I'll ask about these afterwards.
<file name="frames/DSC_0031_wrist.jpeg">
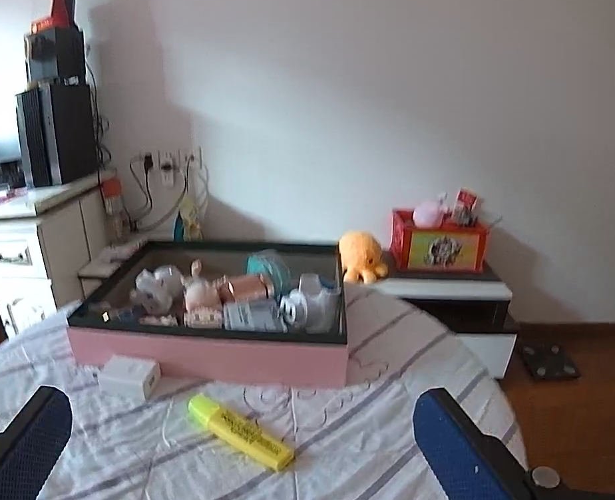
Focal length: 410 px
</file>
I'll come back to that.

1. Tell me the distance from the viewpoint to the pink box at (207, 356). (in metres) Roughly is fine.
Approx. 0.4 m.
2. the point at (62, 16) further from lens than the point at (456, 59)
Nope.
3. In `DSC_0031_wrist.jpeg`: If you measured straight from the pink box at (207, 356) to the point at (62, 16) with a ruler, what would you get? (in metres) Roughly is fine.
Approx. 1.4 m.
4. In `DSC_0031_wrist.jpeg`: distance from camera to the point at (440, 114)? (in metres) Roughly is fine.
Approx. 1.4 m.
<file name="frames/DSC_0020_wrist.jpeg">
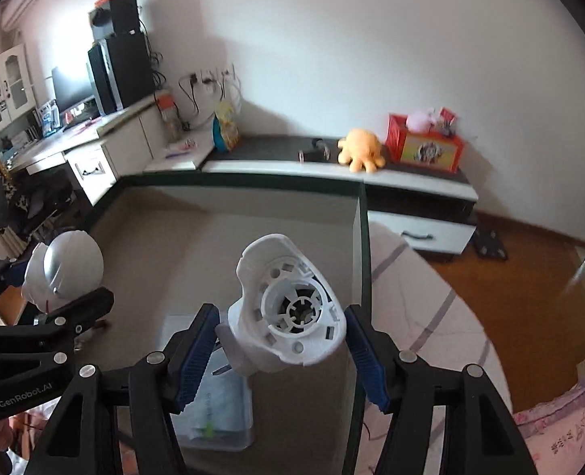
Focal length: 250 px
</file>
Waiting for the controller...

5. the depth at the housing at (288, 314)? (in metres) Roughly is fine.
Approx. 0.1 m.
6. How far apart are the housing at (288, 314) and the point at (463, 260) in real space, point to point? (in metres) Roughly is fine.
Approx. 1.4 m.
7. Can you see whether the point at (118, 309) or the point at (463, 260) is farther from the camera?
The point at (463, 260).
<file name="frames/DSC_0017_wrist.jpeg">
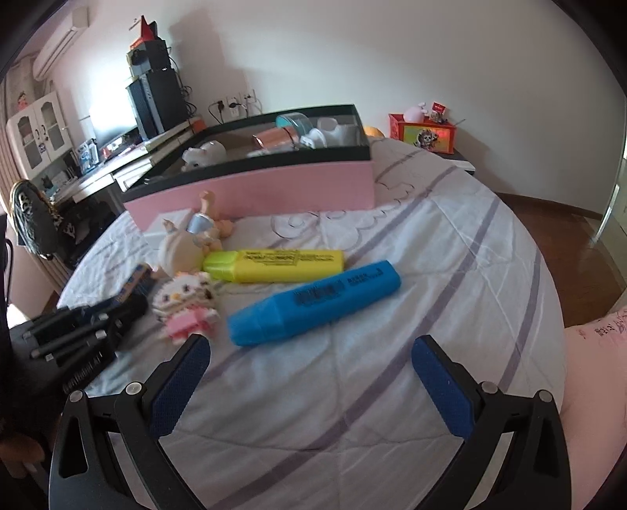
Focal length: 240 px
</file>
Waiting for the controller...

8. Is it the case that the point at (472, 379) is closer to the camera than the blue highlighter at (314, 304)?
Yep.
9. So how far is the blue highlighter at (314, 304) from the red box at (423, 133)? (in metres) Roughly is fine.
Approx. 1.2 m.
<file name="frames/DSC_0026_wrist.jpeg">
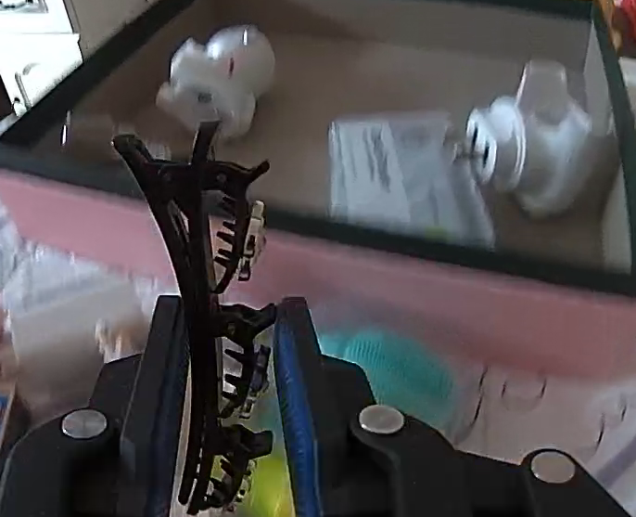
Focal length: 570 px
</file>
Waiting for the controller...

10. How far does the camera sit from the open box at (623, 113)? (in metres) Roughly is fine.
Approx. 0.2 m.
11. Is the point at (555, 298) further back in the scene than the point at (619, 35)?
Nope.
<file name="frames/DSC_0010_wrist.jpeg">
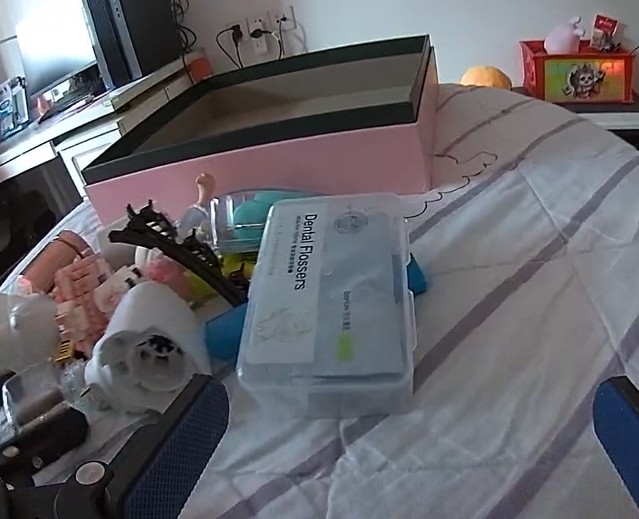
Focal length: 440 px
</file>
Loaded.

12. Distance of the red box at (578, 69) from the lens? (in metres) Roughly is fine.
Approx. 1.0 m.
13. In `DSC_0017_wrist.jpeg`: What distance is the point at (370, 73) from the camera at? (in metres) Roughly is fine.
Approx. 0.9 m.
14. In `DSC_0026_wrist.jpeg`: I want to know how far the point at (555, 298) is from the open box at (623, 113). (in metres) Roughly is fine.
Approx. 0.1 m.
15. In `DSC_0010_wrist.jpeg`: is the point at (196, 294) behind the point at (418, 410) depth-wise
Yep.
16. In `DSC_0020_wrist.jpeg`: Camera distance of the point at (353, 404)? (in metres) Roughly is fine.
Approx. 0.1 m.
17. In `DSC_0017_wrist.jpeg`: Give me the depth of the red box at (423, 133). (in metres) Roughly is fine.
Approx. 1.0 m.
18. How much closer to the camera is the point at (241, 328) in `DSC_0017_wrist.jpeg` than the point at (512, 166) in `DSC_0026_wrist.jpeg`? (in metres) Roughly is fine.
0.1 m.
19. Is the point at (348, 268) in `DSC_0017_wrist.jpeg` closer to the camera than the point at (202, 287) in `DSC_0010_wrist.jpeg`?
Yep.
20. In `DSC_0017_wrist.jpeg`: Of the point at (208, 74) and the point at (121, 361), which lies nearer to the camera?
The point at (121, 361).
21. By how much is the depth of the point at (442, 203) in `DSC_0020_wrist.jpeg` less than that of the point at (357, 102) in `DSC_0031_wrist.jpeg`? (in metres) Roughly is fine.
0.5 m.
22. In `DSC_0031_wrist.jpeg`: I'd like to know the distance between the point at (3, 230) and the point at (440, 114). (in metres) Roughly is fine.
Approx. 1.6 m.
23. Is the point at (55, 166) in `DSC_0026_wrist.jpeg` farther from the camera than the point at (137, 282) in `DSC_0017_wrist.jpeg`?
Yep.
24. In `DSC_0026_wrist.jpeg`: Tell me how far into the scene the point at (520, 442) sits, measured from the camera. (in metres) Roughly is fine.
Approx. 0.2 m.
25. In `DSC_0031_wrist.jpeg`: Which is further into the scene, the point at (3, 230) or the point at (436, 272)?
The point at (436, 272).
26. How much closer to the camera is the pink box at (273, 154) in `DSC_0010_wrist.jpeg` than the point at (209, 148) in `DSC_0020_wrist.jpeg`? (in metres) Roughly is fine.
0.8 m.
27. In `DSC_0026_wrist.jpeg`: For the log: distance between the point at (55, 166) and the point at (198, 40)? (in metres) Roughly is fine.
Approx. 0.2 m.
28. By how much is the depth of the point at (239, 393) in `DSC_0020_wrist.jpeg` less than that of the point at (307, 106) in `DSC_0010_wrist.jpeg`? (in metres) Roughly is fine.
0.3 m.
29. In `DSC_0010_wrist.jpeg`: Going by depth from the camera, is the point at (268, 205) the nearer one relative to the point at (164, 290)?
Nope.
